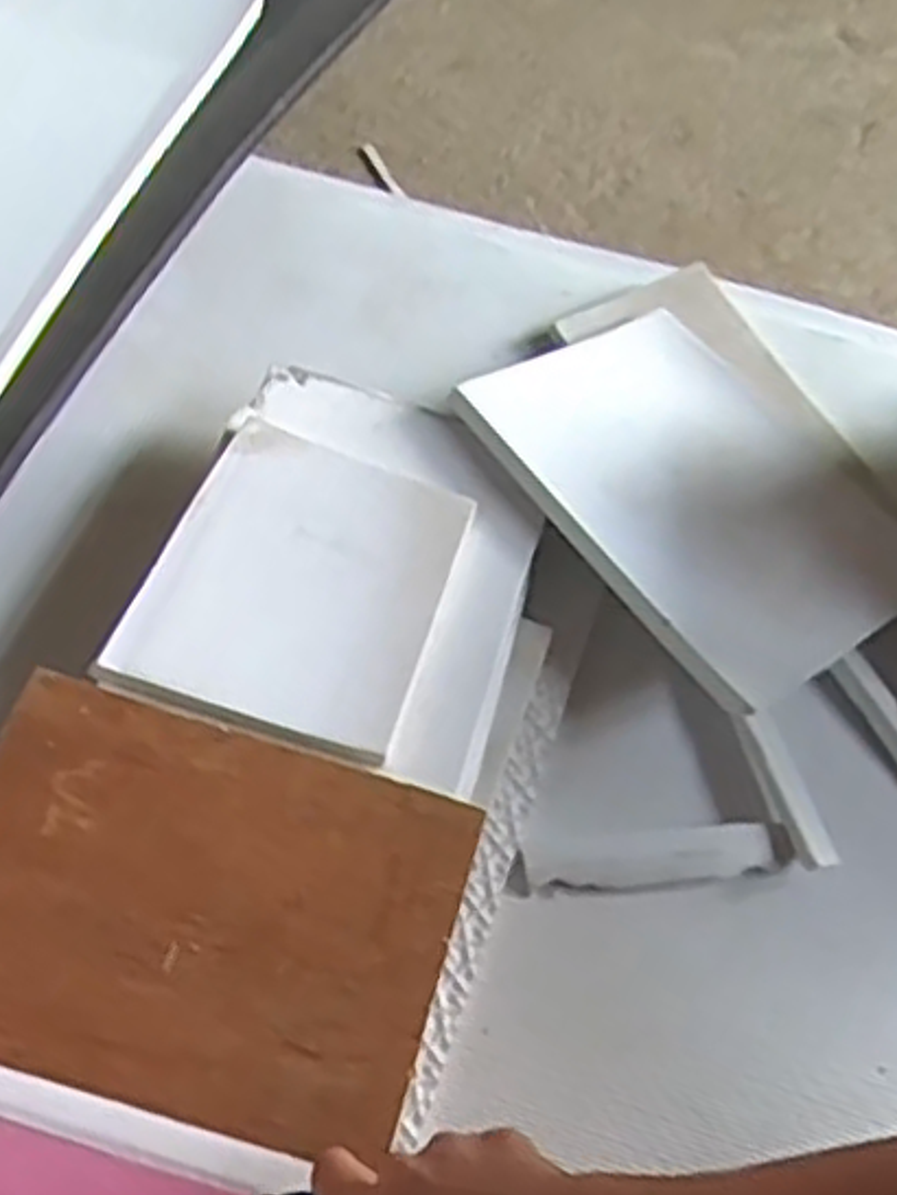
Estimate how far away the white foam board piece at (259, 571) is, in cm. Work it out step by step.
Endpoints: (157, 558), (423, 656)
Actual span ≈ 14.1 cm
Span in the image = √((423 − 157)² + (656 − 558)²) = 283 px
Focal length ≈ 1230 px
Depth = focal length × actual span / span in the image = 1230 × 14.1 / 283 = 61.3 cm
